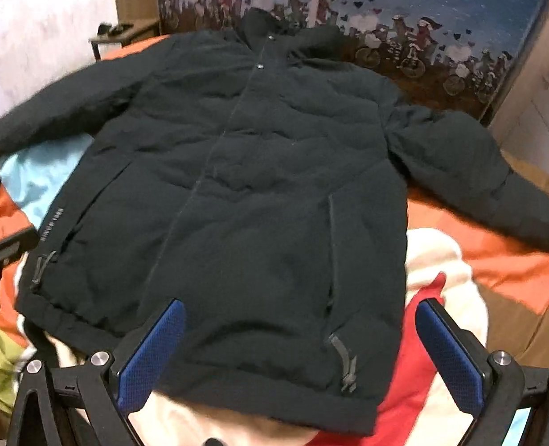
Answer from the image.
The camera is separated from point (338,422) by 18.3 centimetres.
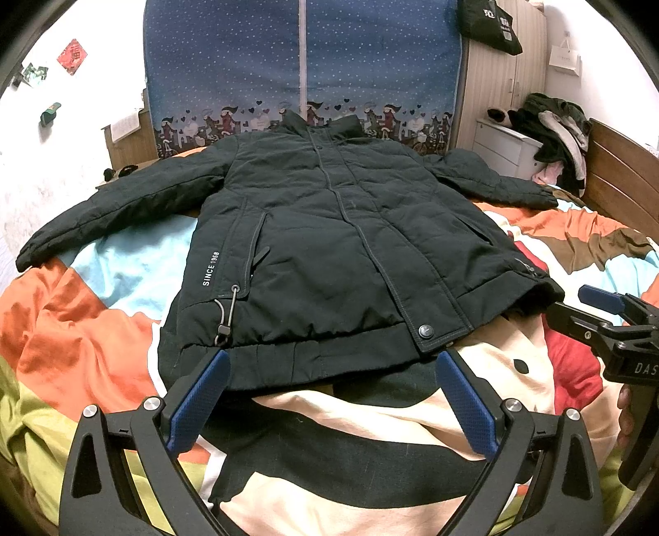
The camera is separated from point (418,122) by 99.9 centimetres.
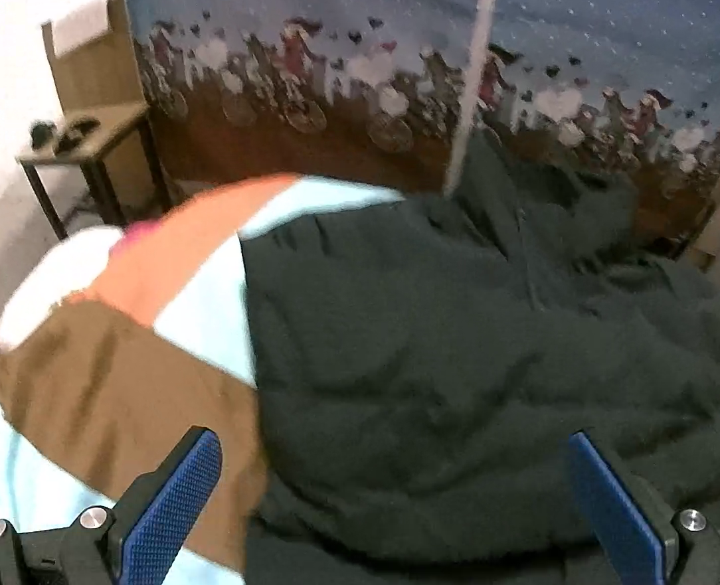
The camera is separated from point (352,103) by 75.2 centimetres.
